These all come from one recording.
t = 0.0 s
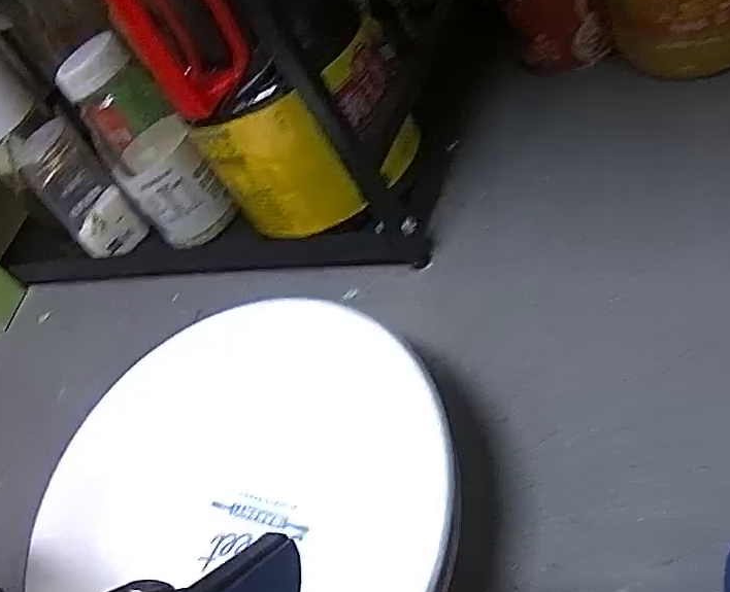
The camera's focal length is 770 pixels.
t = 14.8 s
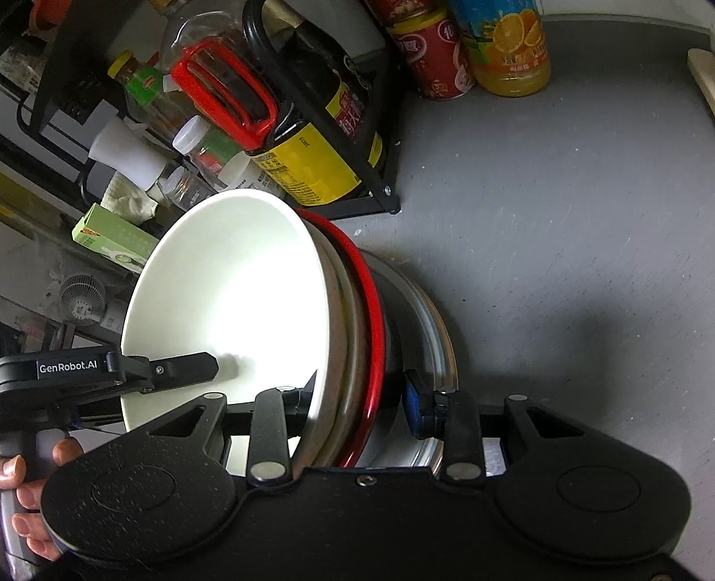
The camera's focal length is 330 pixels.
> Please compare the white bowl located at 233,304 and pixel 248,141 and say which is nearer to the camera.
the white bowl located at 233,304
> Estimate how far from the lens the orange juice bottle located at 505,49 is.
206 mm
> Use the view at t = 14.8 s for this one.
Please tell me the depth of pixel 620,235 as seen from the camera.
177 mm
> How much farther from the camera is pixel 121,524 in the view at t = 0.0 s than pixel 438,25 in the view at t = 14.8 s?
115 mm
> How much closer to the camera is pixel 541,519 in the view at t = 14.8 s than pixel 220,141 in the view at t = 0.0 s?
300 mm
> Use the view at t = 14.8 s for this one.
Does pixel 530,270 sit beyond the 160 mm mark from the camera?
yes
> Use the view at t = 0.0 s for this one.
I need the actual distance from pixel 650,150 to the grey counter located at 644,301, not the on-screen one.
91 mm
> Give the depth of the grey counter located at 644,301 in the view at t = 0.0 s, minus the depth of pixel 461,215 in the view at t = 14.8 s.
55 mm
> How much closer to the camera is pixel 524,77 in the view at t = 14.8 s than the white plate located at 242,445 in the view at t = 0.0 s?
106 mm
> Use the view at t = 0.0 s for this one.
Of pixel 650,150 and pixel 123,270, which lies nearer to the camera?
pixel 650,150
